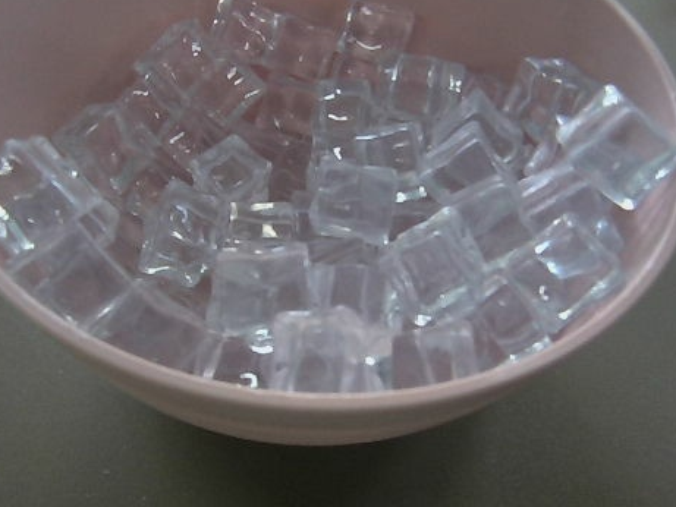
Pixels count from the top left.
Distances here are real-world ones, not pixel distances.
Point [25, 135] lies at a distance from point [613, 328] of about 215 mm.
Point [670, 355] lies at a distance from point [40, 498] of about 222 mm.
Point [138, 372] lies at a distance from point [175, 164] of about 124 mm.
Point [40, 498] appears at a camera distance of 204 mm.
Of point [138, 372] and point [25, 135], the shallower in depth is point [138, 372].
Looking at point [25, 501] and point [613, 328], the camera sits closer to point [25, 501].
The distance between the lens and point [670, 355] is 255 mm.
